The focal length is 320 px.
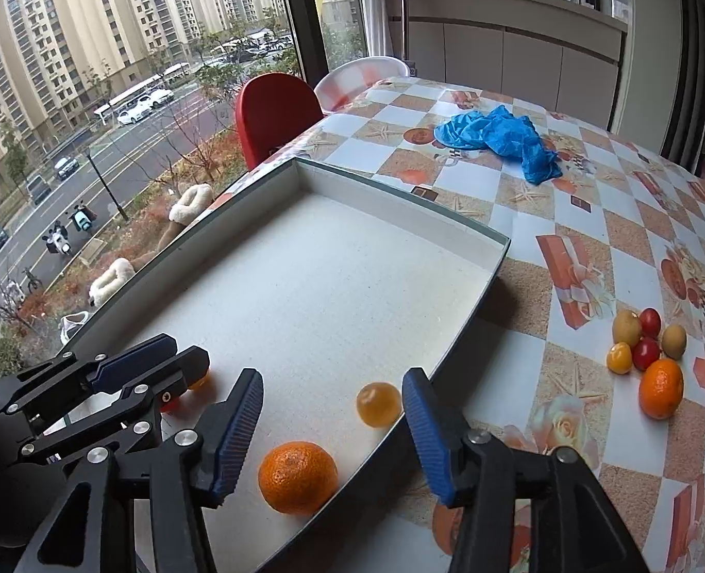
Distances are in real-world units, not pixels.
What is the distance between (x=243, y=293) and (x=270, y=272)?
2.7 centimetres

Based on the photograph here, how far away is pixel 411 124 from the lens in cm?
39.3

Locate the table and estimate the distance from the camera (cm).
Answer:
(571,212), 25.6 cm

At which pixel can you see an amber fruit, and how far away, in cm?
[379, 404], 14.5 cm

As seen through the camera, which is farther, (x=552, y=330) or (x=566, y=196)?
(x=566, y=196)

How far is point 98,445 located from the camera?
0.076m

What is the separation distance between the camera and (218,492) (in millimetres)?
61

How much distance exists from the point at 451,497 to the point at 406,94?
56.3 centimetres

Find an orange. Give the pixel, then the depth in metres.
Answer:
(297, 476), 0.117 metres

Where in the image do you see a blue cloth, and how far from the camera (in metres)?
[499, 137], 0.311 metres

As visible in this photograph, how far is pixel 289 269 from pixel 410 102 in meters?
0.383

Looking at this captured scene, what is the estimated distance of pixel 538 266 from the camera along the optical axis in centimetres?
21.9

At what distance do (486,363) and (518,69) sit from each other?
155.9 centimetres

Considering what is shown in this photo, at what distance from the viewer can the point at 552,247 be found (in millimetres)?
230

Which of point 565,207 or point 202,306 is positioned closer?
point 202,306

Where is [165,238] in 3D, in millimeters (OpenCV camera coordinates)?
(-536, -144, 794)

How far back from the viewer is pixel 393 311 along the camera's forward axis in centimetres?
20.4

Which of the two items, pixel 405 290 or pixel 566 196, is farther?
pixel 566 196

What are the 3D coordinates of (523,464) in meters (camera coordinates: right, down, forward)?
(0.049, 0.049, 0.069)

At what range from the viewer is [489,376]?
172mm

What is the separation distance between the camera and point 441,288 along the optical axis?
0.213 m
